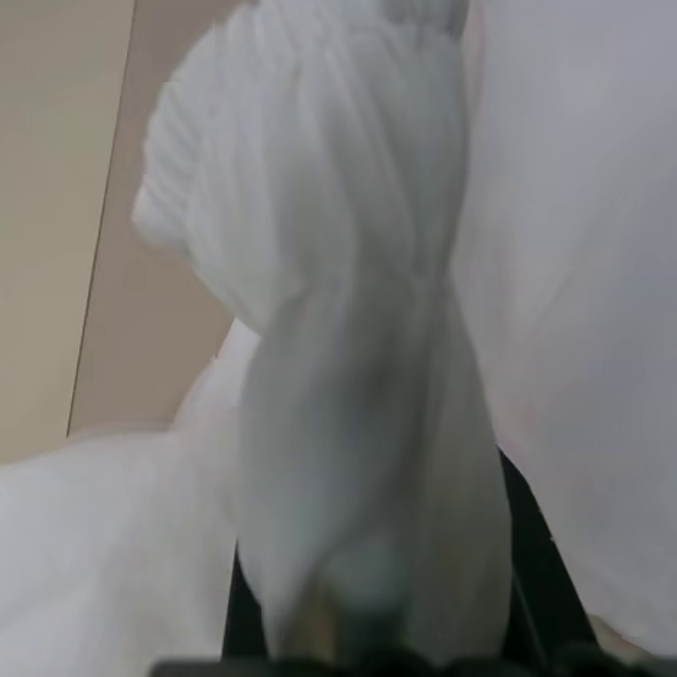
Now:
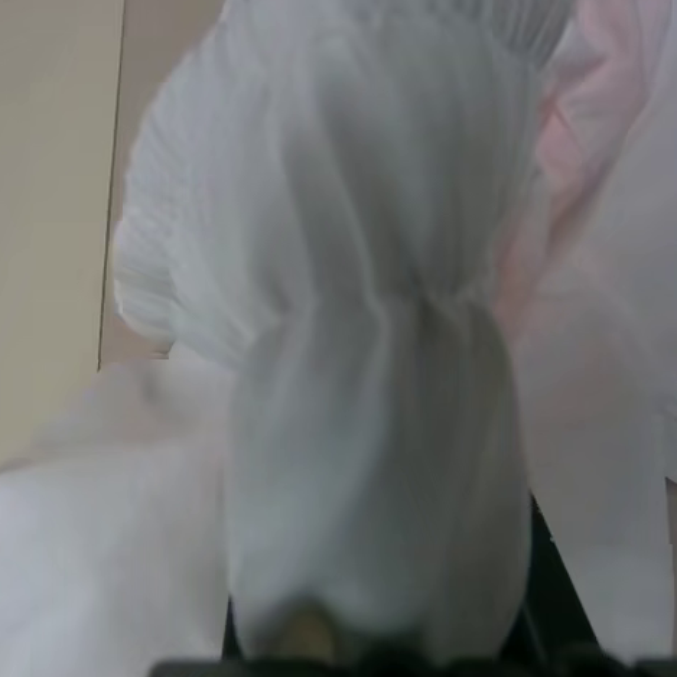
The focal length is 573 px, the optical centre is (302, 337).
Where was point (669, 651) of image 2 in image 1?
out of view
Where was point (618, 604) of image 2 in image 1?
hidden
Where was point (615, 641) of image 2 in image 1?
out of view
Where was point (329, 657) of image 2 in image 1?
on the gripper
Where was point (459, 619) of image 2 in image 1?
on the gripper
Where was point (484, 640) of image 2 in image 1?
on the gripper
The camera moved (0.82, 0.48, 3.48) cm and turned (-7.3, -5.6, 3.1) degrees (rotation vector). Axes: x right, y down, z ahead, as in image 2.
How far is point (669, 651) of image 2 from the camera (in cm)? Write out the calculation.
Match in image 1: out of view, so can't triangulate
Estimated depth ≈ 14.4 cm
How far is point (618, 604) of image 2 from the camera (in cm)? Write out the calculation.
Match in image 1: hidden, so can't triangulate
Estimated depth ≈ 15.0 cm
